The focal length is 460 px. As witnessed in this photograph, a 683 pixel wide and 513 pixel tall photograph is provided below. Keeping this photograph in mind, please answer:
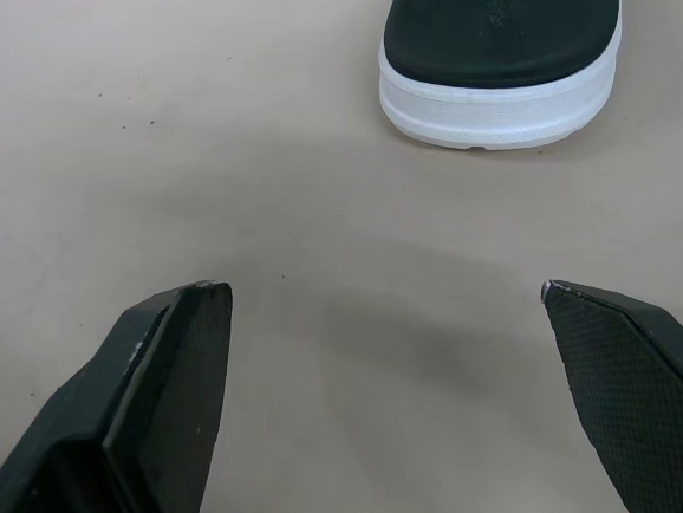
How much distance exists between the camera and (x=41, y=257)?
166 mm

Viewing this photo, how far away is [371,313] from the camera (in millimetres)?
127

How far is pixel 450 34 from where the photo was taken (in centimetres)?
14.4

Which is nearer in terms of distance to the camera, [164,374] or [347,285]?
[164,374]

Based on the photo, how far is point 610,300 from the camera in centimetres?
7.8

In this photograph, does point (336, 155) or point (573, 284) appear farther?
point (336, 155)

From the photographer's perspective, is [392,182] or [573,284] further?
[392,182]

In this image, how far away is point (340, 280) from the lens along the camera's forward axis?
5.31 inches

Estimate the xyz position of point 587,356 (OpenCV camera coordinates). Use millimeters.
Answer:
(46, 18, 84)

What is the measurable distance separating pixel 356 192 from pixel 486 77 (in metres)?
0.05

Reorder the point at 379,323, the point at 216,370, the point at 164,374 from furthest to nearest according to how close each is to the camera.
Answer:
the point at 379,323 > the point at 216,370 > the point at 164,374

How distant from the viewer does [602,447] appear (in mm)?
81

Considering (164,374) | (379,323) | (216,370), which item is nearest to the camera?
(164,374)

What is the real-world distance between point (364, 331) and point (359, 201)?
0.05 metres

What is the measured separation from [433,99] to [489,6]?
36 millimetres

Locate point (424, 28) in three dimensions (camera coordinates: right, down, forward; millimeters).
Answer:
(27, -74, 147)

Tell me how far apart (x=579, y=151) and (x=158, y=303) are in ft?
0.44

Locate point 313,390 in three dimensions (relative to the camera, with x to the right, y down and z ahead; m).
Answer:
(-0.007, 0.034, 0.118)

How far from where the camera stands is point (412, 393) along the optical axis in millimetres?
112

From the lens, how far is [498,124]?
14.1 centimetres

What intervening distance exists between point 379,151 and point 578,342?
0.10m

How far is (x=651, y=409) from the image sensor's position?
0.07 metres
